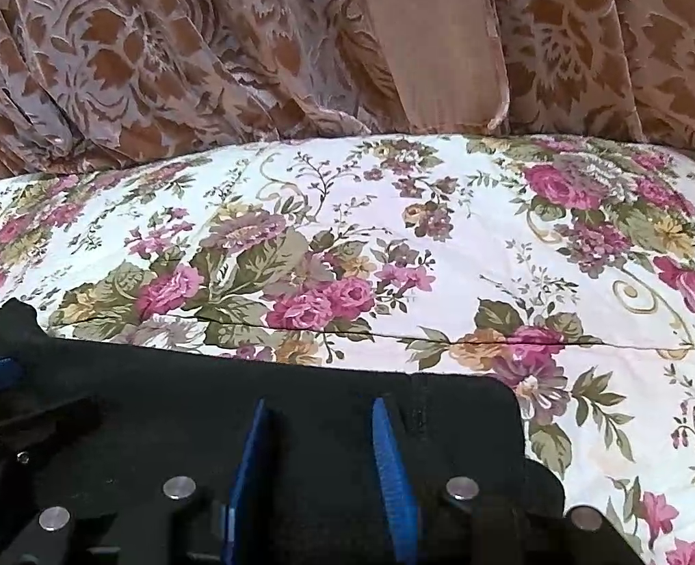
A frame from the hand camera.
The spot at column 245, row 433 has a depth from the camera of ten centimetres.
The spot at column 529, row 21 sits thirty-one centimetres from the camera.
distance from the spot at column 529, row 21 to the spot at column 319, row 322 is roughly thirty-four centimetres
